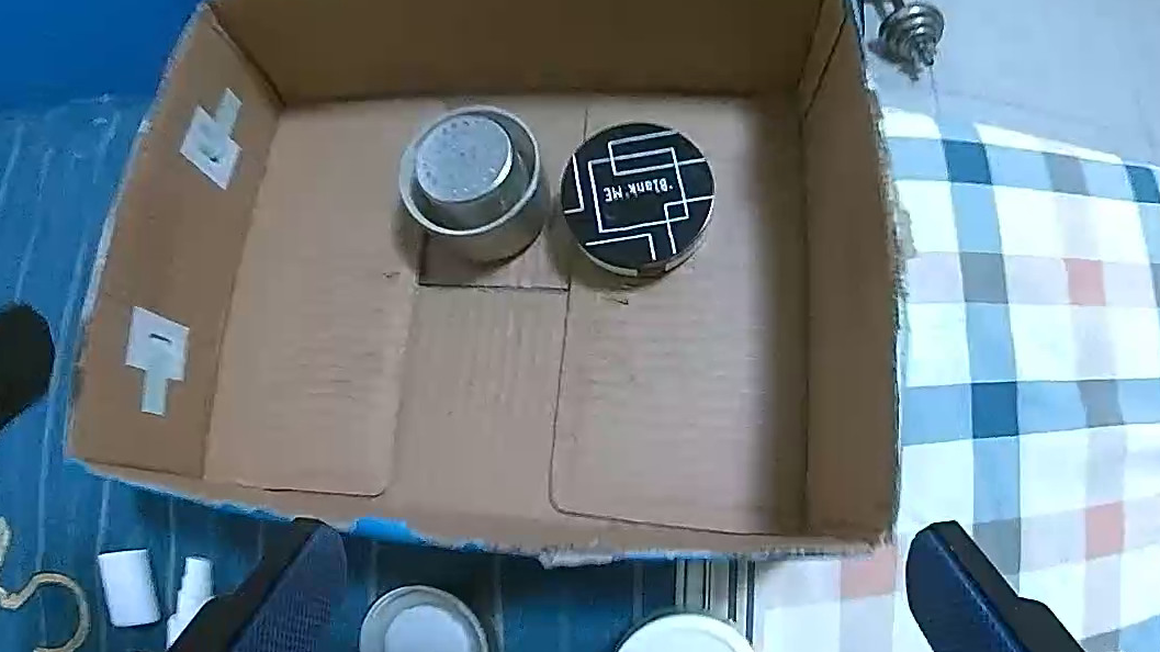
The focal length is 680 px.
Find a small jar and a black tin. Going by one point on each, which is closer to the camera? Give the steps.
Small jar: at (427, 649), depth ~ 27.5 cm
Black tin: at (638, 197), depth ~ 31.2 cm
Depths: 27.5 < 31.2
Closer: small jar
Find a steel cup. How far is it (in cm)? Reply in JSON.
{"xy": [471, 186], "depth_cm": 29.2}
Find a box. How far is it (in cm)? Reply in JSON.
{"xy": [509, 268], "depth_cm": 34.0}
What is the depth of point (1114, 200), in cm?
33.9
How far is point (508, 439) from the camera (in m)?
0.32
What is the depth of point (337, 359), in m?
0.33
